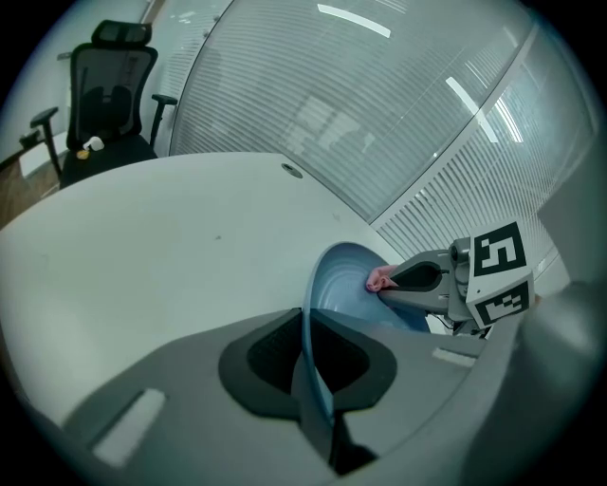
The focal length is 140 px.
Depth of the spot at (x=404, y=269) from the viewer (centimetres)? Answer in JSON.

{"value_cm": 18.3}

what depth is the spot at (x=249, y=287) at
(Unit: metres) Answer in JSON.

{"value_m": 0.113}

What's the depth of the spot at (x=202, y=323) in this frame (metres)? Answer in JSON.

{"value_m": 0.075}

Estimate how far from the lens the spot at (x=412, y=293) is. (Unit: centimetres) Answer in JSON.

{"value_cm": 14.9}

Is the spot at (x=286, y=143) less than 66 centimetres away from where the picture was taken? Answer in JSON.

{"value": true}

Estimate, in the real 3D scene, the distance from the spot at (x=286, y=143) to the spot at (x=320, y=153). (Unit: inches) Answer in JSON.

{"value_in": 4.8}

